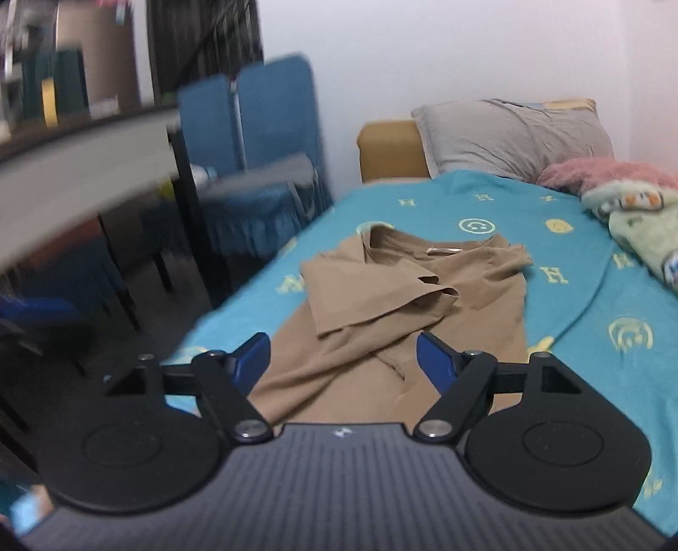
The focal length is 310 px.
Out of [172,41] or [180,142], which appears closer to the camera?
[180,142]

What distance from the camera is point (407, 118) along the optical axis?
1075 mm

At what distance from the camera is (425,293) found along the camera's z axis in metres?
0.338

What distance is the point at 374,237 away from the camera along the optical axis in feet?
1.679

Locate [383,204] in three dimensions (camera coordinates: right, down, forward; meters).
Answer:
(0.094, -0.136, 0.763)

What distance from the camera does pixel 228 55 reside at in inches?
50.02

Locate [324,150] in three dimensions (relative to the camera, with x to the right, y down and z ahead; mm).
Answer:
(-86, -459, 1267)

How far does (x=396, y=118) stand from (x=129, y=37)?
1.720 m

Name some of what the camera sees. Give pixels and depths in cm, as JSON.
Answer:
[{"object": "pillow", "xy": [513, 140], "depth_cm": 80.1}, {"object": "bed", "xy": [585, 271], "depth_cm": 39.9}]

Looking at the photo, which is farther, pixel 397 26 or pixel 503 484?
pixel 397 26

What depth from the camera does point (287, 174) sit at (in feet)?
3.517

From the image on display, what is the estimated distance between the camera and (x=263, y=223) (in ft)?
3.338

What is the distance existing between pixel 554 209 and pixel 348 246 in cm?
54.0

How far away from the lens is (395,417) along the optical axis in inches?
8.94

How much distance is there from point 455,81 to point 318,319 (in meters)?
1.042

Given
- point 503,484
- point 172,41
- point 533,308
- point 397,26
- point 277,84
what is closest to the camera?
point 503,484

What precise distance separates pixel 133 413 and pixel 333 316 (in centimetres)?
28.6

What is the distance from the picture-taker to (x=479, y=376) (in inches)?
2.98
